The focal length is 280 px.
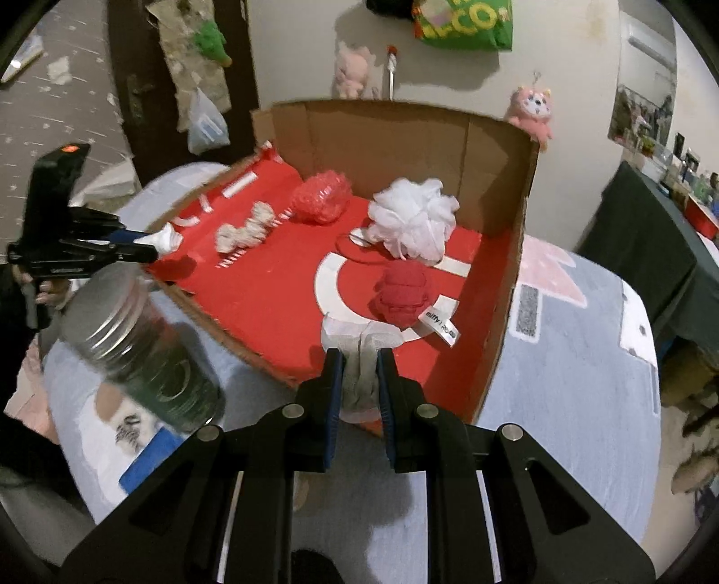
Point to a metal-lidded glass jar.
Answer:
(144, 351)

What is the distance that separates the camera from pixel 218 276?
27.4 centimetres

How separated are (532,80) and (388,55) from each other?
575mm

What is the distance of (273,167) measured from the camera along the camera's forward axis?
380mm

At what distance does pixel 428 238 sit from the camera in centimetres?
24.8

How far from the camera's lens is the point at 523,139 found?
0.204 m

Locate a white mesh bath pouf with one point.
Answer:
(411, 222)

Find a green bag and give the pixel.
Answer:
(467, 22)

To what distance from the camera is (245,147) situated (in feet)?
4.500

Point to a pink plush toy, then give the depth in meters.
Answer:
(530, 112), 0.678 meters

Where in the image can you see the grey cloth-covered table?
[584, 404]

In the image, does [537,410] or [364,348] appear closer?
[364,348]

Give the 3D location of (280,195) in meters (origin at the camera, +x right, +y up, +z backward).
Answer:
(-0.111, 0.133, -0.376)

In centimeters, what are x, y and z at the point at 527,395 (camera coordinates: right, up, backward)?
(13.1, -8.4, -17.2)

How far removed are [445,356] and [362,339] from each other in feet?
0.345

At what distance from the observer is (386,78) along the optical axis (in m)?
0.919

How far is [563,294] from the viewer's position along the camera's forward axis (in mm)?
235

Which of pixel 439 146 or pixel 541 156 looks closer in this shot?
pixel 439 146

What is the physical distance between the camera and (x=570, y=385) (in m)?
0.171

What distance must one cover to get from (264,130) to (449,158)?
26.4cm

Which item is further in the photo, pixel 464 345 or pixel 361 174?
pixel 361 174

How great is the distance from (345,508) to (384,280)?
0.574 ft
